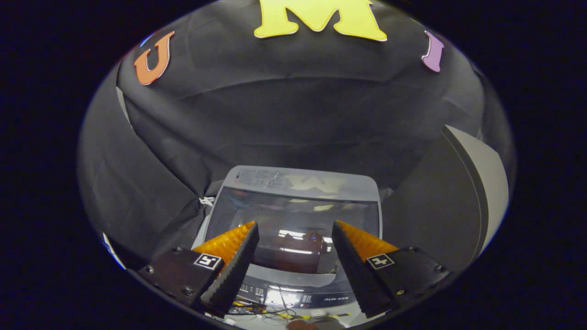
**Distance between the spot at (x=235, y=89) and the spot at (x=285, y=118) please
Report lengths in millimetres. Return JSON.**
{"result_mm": 137}

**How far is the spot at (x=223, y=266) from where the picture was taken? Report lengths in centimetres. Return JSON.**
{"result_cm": 6.5}

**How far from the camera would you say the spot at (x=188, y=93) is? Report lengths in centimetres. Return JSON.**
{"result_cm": 24.8}

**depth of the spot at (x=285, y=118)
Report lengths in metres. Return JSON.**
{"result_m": 0.311}

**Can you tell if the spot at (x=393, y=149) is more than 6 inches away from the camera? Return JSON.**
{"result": true}

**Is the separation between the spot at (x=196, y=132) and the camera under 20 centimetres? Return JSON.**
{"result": false}

